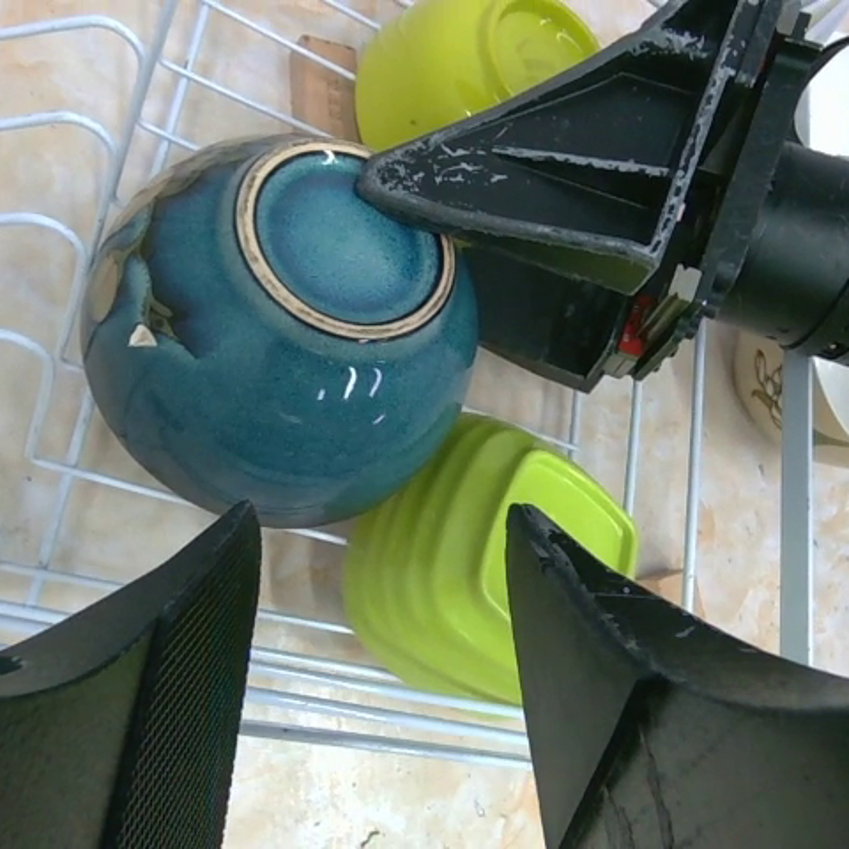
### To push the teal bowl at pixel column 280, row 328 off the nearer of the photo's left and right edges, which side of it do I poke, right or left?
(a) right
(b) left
a

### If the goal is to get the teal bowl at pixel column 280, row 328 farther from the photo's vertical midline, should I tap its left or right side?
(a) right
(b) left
a

